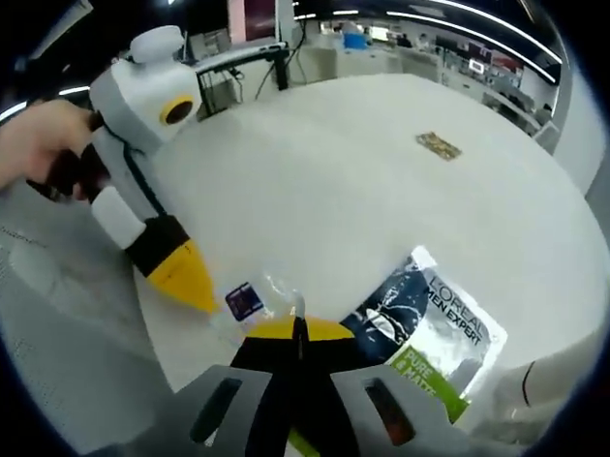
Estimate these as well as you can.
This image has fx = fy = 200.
In terms of depth, which comes first from the camera: the spot at pixel (150, 107) or the spot at pixel (241, 248)? -> the spot at pixel (150, 107)
Find the distance between the spot at pixel (215, 281) and the camera. Measure in cm. -> approximately 14.5 cm
What's the distance to the spot at pixel (326, 188) from the camera position in cm? -> approximately 19.8 cm
Distance from camera: which is greater, the spot at pixel (208, 169) or the spot at pixel (270, 339)? -> the spot at pixel (208, 169)
Is the spot at pixel (453, 136) more than 10 cm from where the picture was taken? -> yep
